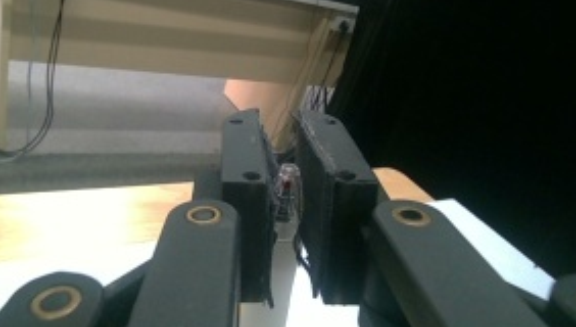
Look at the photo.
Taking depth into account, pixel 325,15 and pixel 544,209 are 1.019 m apart.
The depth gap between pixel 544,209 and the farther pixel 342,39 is 0.695 m.
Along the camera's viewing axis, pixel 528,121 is 1.138 m out.
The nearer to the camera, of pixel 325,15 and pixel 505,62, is pixel 505,62.
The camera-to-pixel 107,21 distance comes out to 1.322 m.
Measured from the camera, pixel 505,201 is 1.197 m away.
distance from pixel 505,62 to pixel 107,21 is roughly 1.138 m
